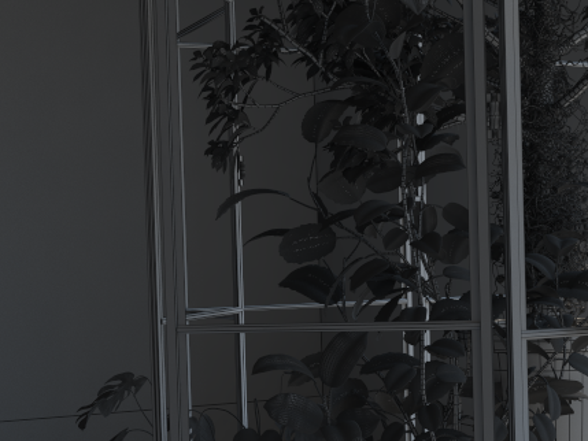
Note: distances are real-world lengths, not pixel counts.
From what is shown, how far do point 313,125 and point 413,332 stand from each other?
1.14 metres

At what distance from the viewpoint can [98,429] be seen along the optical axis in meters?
8.41

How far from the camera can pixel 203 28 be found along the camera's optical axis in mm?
8869

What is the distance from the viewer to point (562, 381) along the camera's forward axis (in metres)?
3.23

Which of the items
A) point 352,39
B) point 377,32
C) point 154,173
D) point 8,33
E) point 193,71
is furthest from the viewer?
point 193,71

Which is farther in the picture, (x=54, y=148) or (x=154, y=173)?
(x=54, y=148)

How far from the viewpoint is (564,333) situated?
9.67 ft

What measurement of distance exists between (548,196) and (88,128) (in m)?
5.02

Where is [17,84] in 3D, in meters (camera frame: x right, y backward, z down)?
(-1.87, -8.29, -0.92)

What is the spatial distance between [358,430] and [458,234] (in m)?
0.94

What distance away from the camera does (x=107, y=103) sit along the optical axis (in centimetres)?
855

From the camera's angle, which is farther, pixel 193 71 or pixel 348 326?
pixel 193 71

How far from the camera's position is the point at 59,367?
8.32 m

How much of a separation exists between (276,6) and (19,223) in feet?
8.25

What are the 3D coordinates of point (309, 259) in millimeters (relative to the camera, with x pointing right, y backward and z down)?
(49, -3980, 129)

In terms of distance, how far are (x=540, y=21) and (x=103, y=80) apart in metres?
5.02

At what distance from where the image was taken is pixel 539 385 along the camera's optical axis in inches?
146

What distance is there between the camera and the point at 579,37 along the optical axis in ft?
13.4

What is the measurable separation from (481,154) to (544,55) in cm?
119

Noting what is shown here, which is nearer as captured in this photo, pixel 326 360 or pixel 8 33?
pixel 326 360

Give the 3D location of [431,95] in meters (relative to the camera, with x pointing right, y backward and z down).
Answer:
(0.33, -2.98, -0.30)

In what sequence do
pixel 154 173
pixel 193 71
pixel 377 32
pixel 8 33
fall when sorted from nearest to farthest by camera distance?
1. pixel 377 32
2. pixel 154 173
3. pixel 8 33
4. pixel 193 71

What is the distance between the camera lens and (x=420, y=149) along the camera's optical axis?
4.04 metres
